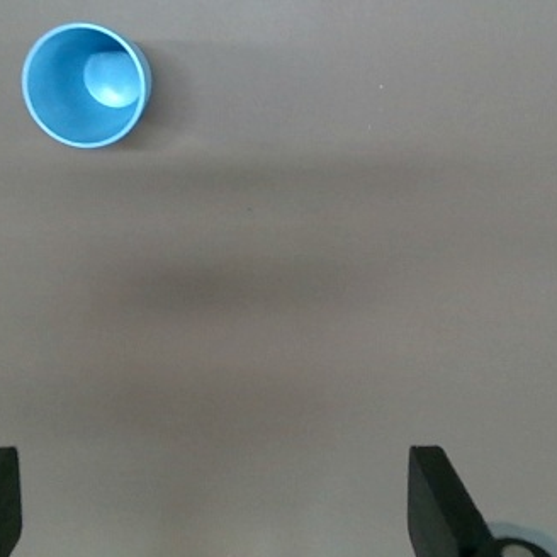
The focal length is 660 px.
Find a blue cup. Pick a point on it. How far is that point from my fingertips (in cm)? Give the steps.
Where the fingertips would meet: at (217, 459), depth ≈ 16.4 cm
Blue cup: at (85, 75), depth ≈ 51.7 cm
Ahead = object depth − fingertip depth = 51.7 − 16.4 = 35.3 cm
Right of the fingertips ≈ -12.5 cm
Down from the fingertips ≈ -16.9 cm
Total distance = √(ahead² + right² + down²) = √(35.3² + (-12.5)² + (-16.9)²) = 41.1 cm
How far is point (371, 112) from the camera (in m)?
0.53
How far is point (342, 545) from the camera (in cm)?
65.1
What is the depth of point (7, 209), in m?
0.55
